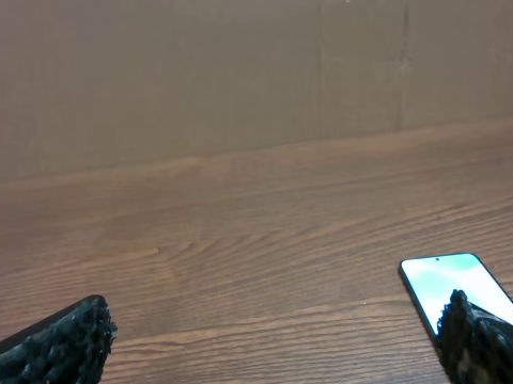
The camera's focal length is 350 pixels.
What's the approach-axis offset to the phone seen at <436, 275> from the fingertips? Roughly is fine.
18cm
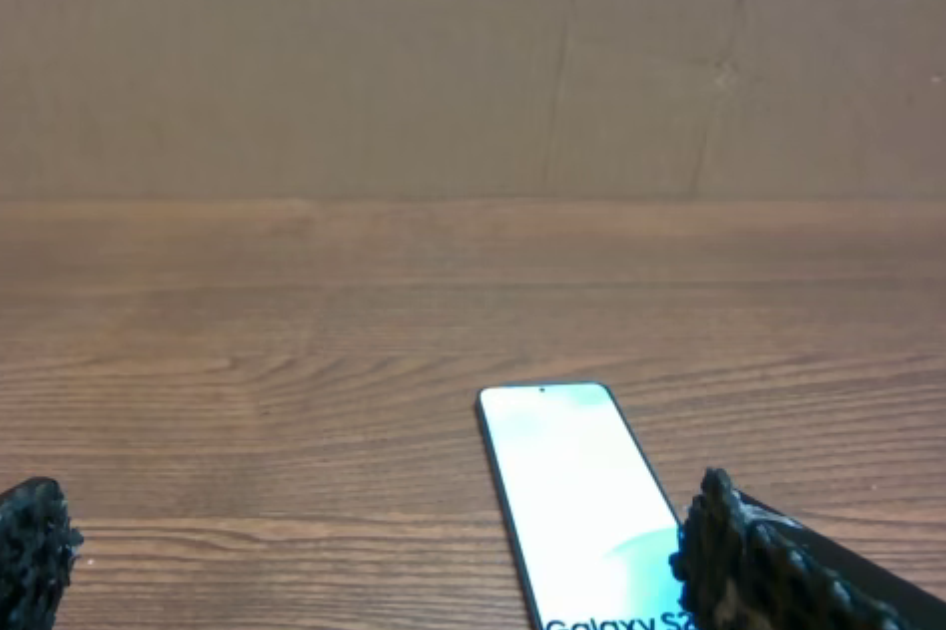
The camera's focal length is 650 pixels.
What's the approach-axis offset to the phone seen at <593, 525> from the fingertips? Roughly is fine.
14cm
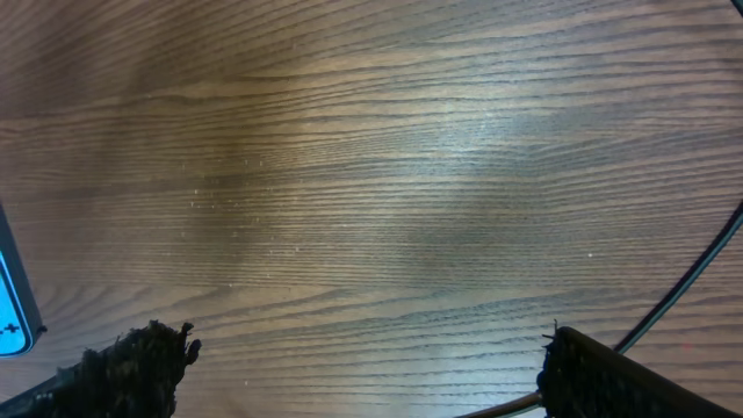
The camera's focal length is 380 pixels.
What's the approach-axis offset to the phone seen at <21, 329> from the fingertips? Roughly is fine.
3cm
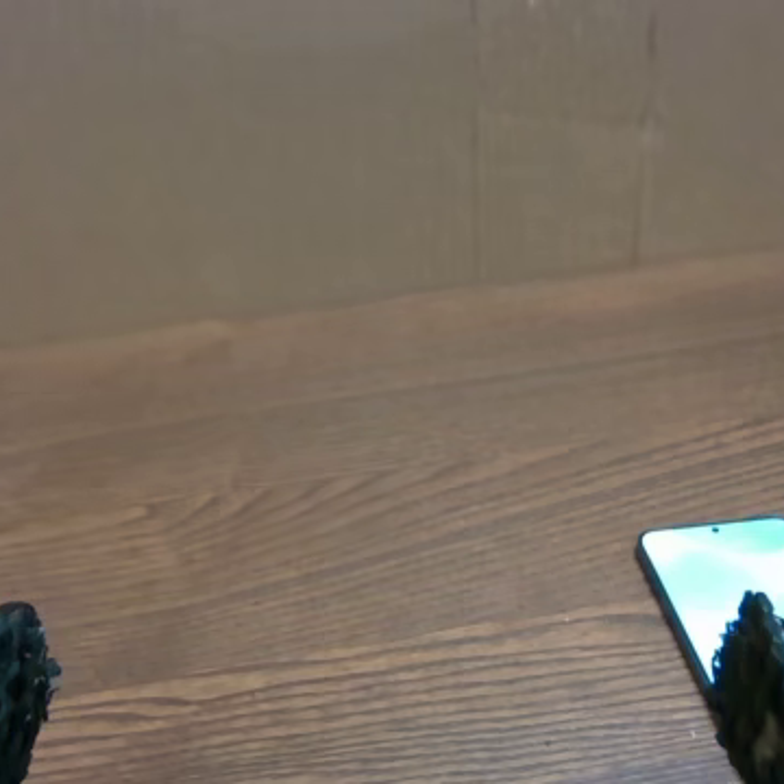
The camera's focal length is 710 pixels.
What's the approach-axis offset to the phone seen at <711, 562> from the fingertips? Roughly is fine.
18cm
